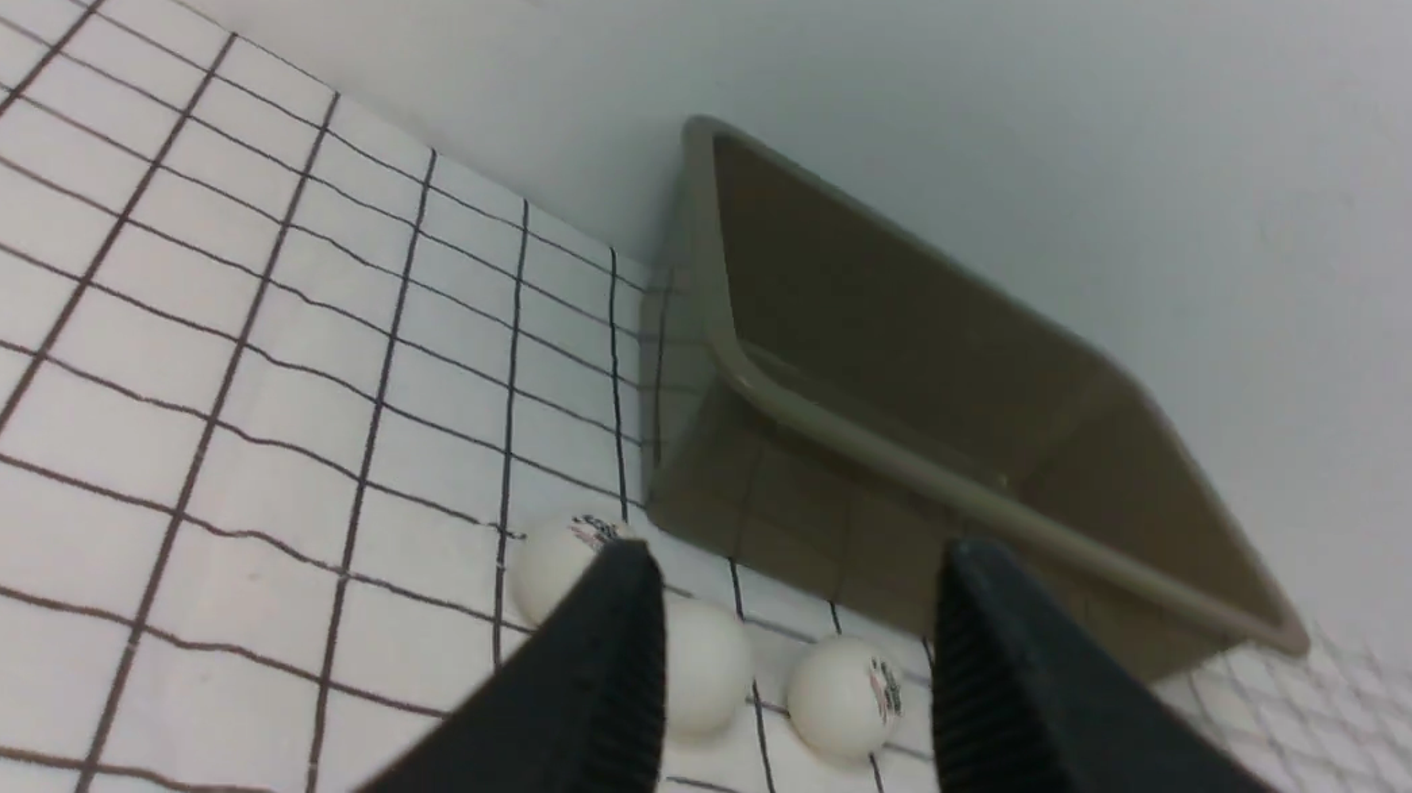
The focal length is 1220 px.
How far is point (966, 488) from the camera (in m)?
0.419
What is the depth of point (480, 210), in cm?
55.1
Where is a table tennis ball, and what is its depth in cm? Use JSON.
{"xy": [846, 682], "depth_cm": 39.2}
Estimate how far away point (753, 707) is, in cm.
40.6
